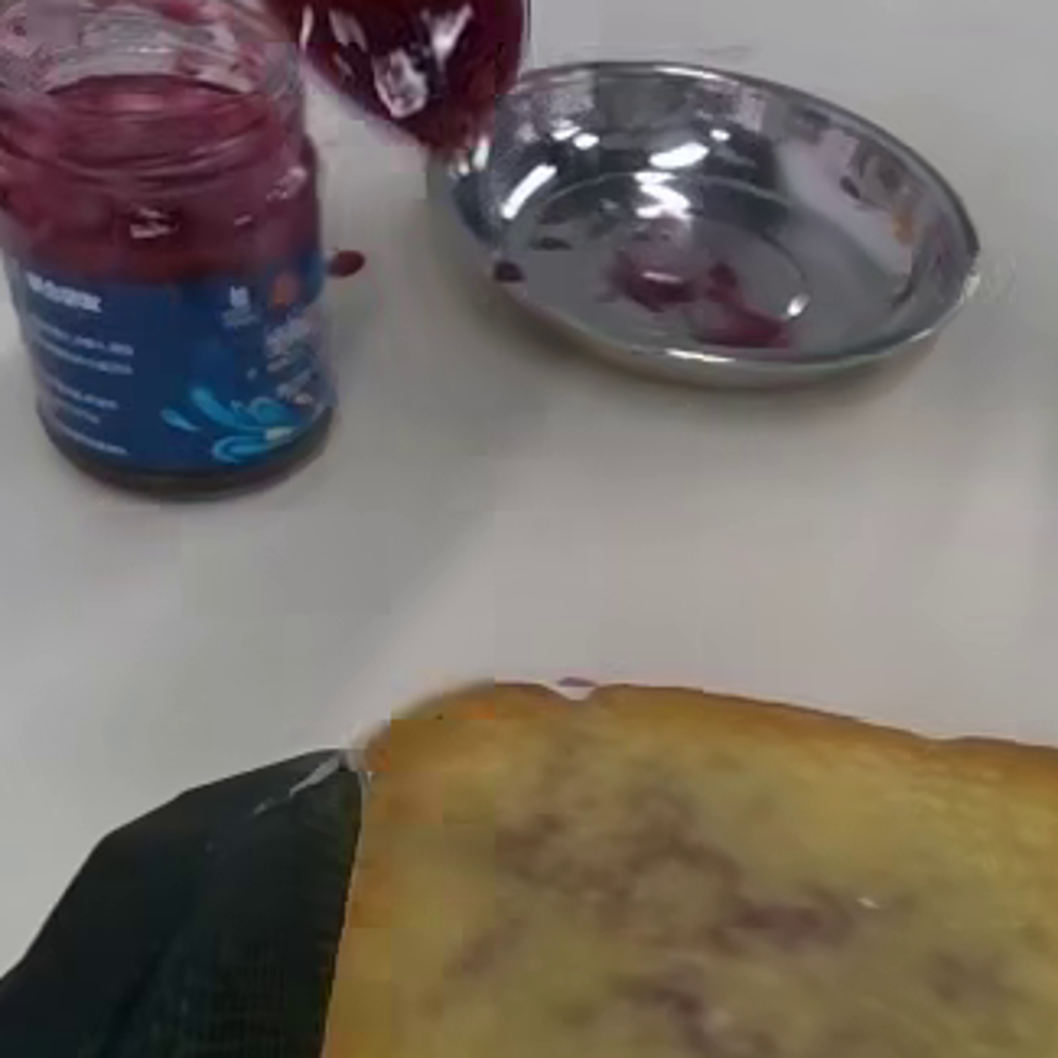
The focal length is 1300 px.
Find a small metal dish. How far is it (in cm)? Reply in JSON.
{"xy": [721, 229], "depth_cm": 35.5}
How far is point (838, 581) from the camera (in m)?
0.28
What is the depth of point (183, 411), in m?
0.24
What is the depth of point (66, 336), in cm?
23.1
